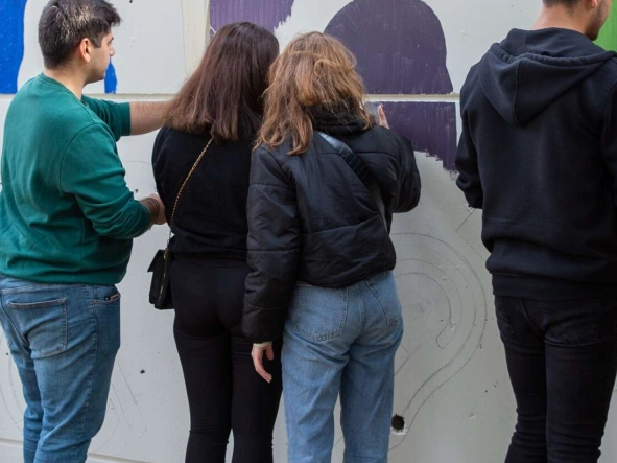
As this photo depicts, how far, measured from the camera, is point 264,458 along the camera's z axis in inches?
171

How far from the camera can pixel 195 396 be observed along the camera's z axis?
4.41 meters

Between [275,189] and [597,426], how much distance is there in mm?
1144

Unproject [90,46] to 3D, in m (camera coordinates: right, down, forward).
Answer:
(-0.72, -0.61, 4.34)

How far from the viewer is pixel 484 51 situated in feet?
14.9

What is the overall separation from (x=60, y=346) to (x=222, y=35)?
1.18 m

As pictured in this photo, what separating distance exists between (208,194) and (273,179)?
33cm

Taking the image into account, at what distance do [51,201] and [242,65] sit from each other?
78cm

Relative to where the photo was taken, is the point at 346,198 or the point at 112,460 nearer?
the point at 346,198

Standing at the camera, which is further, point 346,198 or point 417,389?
point 417,389

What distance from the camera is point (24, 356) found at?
457 cm

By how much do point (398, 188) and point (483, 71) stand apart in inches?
19.7

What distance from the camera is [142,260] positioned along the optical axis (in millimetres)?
5418

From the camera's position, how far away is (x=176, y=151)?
4232mm

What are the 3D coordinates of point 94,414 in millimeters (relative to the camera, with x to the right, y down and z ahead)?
(-741, 630, 4580)

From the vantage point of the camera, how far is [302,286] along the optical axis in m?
4.07

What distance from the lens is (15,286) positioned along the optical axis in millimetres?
4432

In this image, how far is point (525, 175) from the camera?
12.2 ft

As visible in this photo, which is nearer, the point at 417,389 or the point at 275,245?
the point at 275,245

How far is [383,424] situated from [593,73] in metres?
1.35

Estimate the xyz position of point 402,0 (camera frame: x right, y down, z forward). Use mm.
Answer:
(335, -825, 4724)
